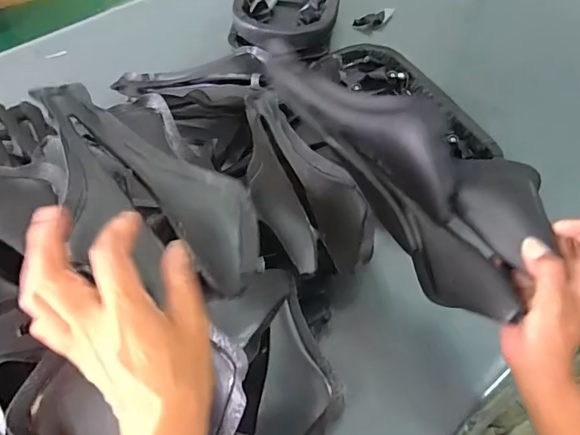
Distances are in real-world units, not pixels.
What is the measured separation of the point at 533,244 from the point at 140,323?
0.29m

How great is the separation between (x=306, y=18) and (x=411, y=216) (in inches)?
14.37

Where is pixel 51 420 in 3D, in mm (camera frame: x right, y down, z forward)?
(-158, 135, 316)

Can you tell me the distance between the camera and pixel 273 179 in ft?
1.49

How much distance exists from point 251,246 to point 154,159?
0.11 metres

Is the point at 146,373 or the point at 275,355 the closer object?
the point at 146,373

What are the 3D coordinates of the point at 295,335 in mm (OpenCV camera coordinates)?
(5, 108, 420)

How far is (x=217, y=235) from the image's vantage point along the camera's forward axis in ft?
1.26

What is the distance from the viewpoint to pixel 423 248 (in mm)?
408

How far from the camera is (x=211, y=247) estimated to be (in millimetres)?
376

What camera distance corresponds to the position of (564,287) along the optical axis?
0.34m

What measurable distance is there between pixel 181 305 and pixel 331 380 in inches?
7.40

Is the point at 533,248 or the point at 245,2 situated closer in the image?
the point at 533,248

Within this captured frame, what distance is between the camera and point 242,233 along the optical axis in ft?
1.29

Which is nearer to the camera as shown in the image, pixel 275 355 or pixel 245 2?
pixel 275 355

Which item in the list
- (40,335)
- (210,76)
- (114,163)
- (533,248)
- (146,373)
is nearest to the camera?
(146,373)

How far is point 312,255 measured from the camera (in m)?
0.43

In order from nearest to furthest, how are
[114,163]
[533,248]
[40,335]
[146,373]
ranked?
1. [146,373]
2. [40,335]
3. [533,248]
4. [114,163]

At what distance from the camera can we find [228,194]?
0.41 metres

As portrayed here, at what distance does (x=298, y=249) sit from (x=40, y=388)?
0.22 meters

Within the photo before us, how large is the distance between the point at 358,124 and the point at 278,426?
271mm

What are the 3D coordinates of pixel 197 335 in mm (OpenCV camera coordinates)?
(-54, 69, 273)

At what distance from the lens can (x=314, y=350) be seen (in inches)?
16.39
